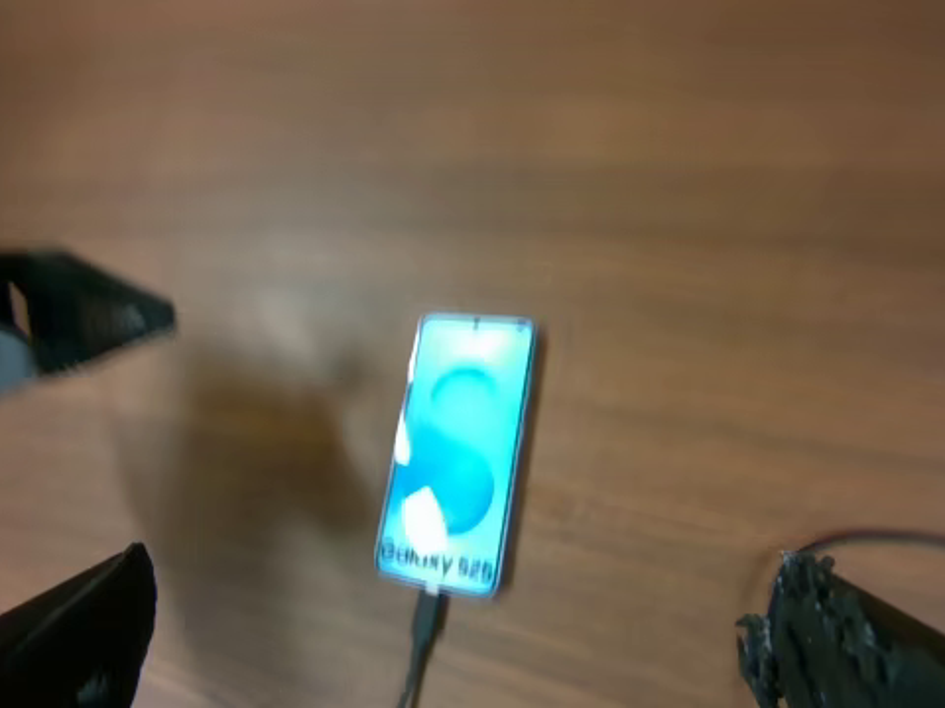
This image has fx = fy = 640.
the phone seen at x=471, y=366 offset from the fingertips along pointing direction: 24.0 cm.
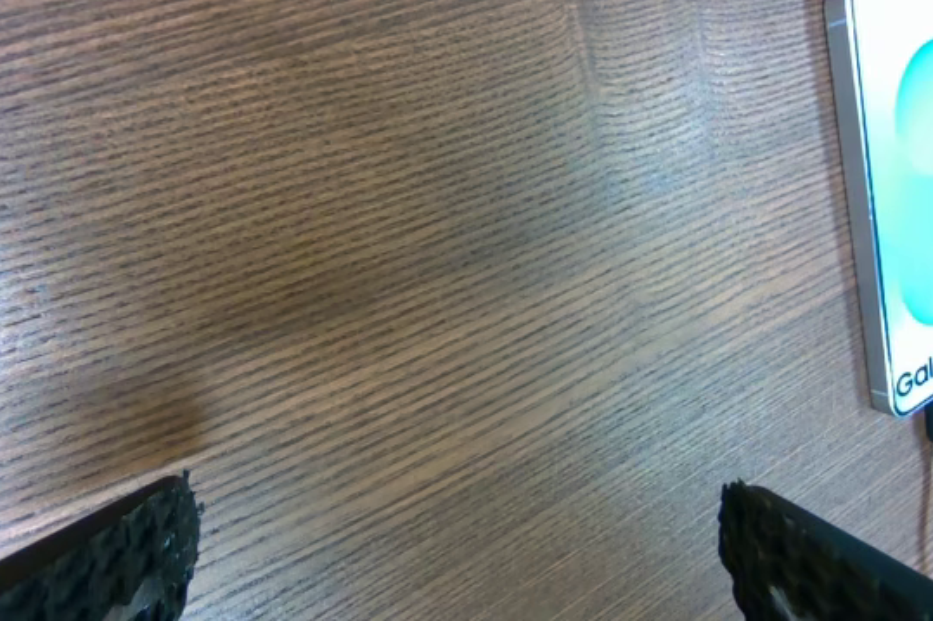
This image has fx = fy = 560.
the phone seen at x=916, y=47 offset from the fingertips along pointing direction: 11.5 cm.
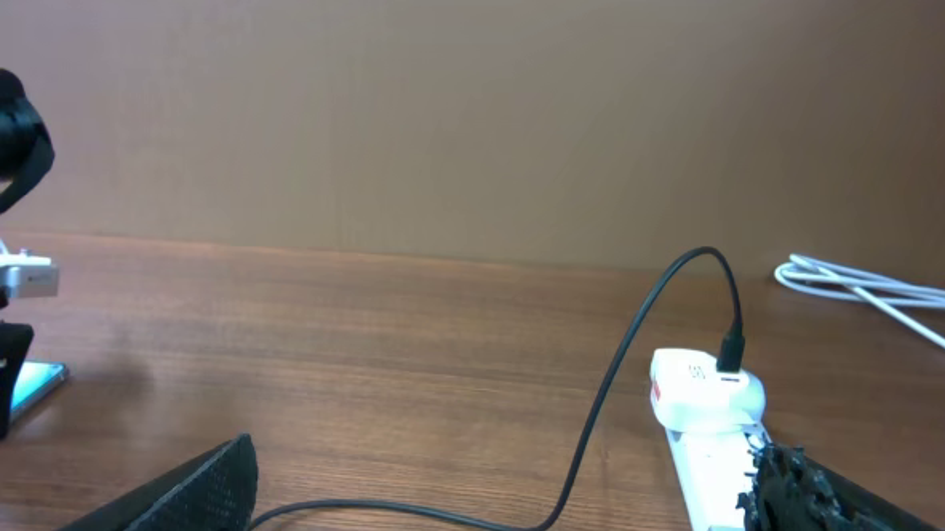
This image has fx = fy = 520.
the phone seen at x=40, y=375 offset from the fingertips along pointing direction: 23.9 cm.
